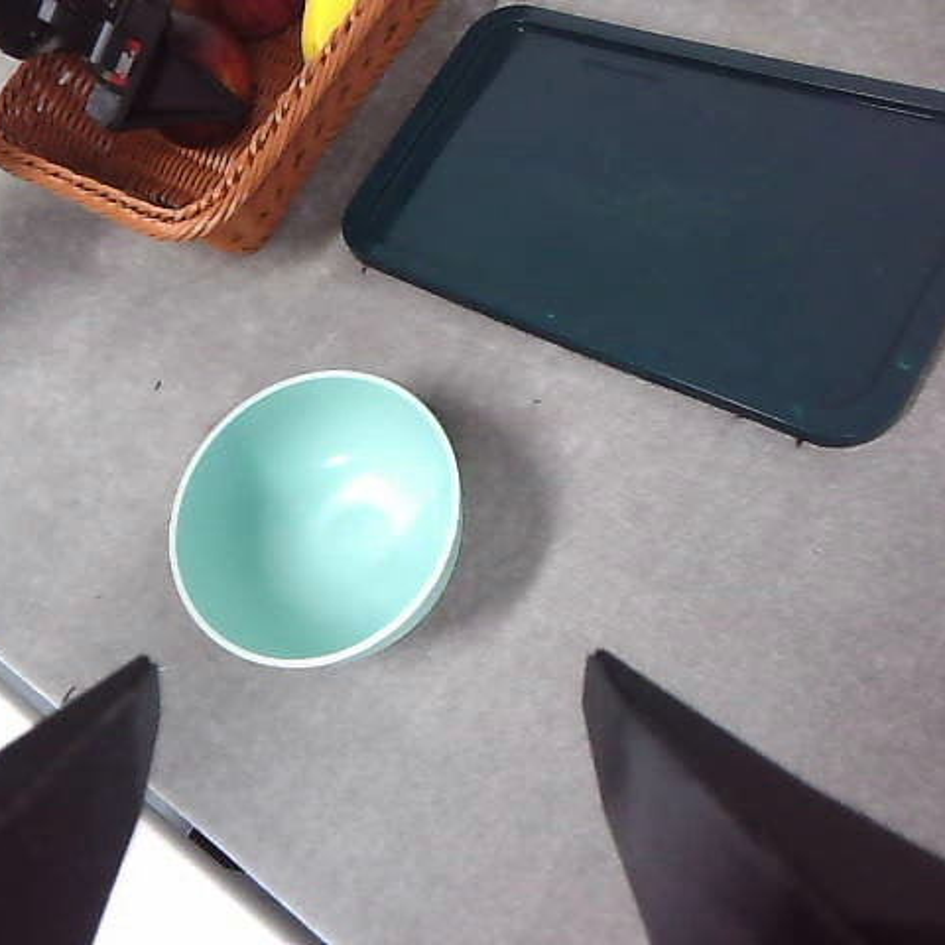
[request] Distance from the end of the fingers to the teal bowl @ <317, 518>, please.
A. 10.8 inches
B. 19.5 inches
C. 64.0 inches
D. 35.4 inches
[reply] A.
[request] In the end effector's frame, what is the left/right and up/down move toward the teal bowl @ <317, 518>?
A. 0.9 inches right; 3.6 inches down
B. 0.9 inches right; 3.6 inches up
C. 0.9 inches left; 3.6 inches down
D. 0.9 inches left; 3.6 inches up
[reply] C.
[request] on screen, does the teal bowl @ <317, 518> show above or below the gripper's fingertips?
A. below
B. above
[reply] B.
